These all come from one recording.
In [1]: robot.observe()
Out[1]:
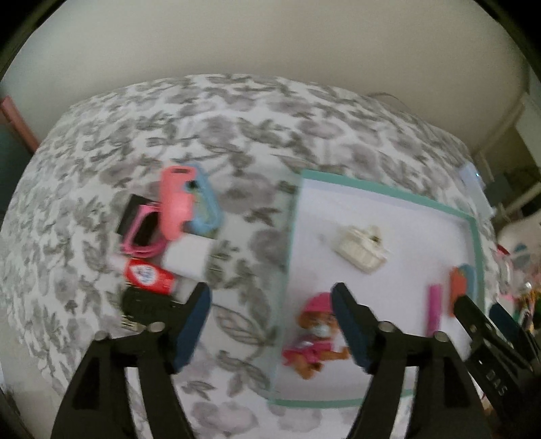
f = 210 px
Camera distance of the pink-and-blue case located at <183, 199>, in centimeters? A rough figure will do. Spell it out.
eighteen centimetres
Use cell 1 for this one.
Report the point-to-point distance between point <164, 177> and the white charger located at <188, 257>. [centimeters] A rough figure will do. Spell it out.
eight centimetres
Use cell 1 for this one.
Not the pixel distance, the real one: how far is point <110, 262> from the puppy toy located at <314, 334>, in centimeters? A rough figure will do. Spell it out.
twenty centimetres
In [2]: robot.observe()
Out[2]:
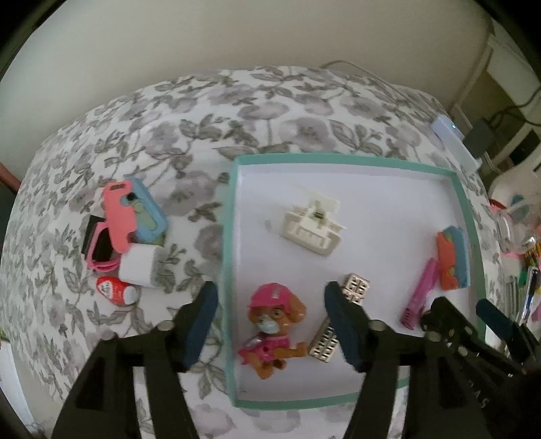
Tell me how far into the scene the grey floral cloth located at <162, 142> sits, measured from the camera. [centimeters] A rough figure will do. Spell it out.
twenty-five centimetres
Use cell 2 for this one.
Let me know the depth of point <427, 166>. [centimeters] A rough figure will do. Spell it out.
nineteen centimetres
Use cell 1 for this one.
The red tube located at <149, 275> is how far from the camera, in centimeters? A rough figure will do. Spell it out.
seventeen centimetres
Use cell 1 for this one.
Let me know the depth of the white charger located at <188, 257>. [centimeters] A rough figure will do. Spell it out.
eighteen centimetres
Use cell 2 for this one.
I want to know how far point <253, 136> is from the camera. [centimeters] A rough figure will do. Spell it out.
twenty-four centimetres
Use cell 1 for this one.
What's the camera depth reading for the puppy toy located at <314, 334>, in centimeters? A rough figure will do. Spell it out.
fifteen centimetres
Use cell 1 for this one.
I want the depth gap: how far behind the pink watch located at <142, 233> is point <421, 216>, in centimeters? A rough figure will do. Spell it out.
three centimetres
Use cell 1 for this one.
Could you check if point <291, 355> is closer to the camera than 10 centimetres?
no
